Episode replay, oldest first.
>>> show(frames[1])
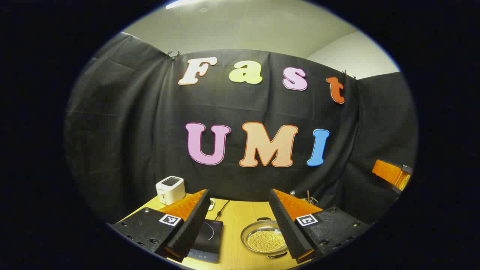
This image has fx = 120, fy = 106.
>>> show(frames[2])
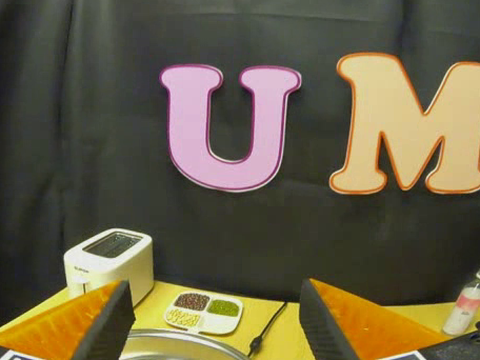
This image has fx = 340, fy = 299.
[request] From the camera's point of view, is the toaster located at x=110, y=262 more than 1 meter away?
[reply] No
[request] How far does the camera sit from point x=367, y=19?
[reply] Roughly 0.55 meters
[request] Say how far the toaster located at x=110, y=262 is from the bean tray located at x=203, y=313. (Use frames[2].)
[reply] Roughly 0.23 meters
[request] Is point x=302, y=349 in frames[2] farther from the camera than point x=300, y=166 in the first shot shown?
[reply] No
